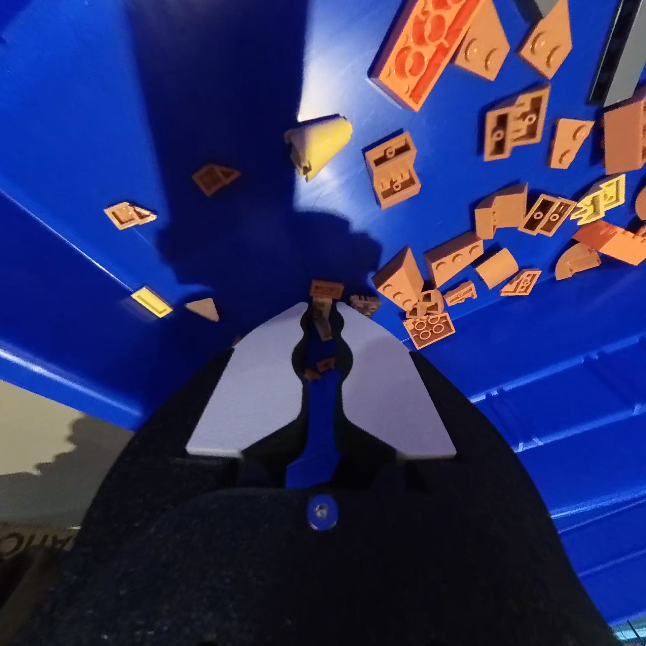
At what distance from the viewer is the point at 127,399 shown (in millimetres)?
105

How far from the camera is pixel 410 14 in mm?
72

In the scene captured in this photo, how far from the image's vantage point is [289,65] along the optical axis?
3.23 inches

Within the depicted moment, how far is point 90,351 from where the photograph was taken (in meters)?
0.099

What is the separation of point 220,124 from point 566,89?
122 mm

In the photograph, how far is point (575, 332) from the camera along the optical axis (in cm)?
13.8

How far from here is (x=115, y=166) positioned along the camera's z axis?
92 millimetres

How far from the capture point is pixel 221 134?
9.1cm

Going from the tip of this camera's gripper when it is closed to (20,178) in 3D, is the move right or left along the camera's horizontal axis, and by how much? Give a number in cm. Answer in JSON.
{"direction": "left", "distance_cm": 10.0}

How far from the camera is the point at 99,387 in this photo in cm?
9.7

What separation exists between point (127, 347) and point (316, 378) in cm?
10.6

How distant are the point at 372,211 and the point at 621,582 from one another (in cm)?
35.0

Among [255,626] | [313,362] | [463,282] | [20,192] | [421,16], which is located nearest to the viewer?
[255,626]

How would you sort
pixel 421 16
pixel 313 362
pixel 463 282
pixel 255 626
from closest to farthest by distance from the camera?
1. pixel 255 626
2. pixel 421 16
3. pixel 463 282
4. pixel 313 362

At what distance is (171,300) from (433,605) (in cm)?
13.7

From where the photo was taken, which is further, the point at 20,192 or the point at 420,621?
the point at 20,192

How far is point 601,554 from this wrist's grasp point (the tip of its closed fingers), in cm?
32.3

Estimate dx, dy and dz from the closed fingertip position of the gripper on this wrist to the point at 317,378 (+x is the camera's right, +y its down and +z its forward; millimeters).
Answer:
(-4, 45, 37)

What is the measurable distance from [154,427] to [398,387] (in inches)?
2.64

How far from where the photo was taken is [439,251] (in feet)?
0.428

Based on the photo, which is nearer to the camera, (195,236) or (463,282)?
(195,236)

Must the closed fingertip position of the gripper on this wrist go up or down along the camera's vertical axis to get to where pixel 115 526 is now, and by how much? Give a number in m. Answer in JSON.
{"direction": "down", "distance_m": 0.046}

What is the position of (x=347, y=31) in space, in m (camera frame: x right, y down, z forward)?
(0.007, -0.085, 0.079)

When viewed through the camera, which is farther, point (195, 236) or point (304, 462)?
point (304, 462)

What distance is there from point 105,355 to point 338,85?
0.413 feet

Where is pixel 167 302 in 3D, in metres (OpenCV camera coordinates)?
(-0.075, -0.010, 0.130)

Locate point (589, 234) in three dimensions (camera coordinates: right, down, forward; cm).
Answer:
(13.2, -4.4, 13.4)
